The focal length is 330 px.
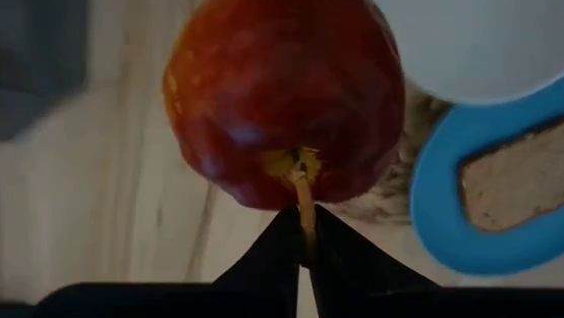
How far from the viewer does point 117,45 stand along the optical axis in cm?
24.7

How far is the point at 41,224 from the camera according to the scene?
290 mm

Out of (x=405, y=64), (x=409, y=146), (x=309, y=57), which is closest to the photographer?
(x=309, y=57)

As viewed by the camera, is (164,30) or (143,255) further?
(143,255)

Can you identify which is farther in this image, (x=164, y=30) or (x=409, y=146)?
(x=409, y=146)

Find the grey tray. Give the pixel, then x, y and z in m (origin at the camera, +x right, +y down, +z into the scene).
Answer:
(11, 50), at (-0.199, -0.080, 0.239)

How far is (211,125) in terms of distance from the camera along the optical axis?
0.095m

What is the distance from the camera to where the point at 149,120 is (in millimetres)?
269

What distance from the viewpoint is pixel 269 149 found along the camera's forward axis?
0.094 m

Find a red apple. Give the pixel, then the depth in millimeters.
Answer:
[281,92], 88 millimeters

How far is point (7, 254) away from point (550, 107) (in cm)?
49.5

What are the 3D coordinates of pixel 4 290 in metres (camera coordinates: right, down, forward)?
(-0.268, 0.127, 0.309)

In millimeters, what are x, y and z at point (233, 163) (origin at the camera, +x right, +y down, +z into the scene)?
(-14, 1, 99)

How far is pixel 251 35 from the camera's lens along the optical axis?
8.8 cm

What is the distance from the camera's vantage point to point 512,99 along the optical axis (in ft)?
0.654

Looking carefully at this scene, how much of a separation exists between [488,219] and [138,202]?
0.323m

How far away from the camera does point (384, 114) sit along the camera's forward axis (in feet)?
0.336

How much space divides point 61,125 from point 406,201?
11.98 inches

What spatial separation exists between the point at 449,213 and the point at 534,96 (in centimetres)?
11.9
